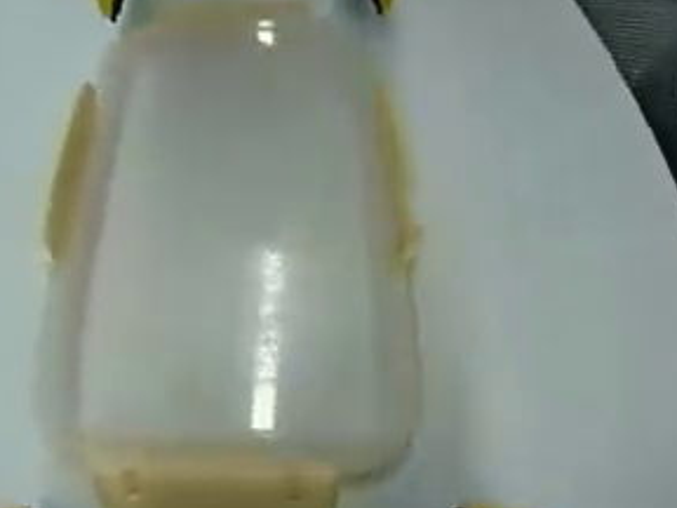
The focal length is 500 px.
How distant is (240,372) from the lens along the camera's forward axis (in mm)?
138

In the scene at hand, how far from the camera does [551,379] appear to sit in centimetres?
14.5

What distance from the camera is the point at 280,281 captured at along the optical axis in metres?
0.152

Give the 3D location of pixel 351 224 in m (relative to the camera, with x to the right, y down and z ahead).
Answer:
(0.004, -0.010, 0.163)

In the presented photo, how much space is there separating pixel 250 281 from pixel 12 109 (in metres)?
0.139

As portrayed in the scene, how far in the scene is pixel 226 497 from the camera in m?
0.119

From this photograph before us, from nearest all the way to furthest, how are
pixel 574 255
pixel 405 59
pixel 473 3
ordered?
pixel 574 255, pixel 405 59, pixel 473 3

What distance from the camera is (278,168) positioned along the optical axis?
0.171 m

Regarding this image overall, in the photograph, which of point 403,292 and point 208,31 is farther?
point 208,31

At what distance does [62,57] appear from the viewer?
19.5cm

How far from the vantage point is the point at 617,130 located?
198 mm

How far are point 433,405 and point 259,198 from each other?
0.086 m

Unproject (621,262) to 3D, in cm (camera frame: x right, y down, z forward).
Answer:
(10.8, 0.2, 16.7)

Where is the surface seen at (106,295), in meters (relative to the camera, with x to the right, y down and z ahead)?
(-0.073, 0.013, 0.145)

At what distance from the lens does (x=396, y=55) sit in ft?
0.668

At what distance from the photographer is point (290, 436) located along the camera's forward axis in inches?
5.17

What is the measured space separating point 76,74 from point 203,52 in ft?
0.191

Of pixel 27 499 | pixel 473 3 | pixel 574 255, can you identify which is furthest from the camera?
pixel 473 3

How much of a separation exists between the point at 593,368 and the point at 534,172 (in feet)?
0.248

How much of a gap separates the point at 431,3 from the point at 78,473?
249 mm

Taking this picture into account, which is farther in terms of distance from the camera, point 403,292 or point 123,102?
point 123,102

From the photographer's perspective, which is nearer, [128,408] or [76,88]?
[128,408]

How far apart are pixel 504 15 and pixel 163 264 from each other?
206 millimetres
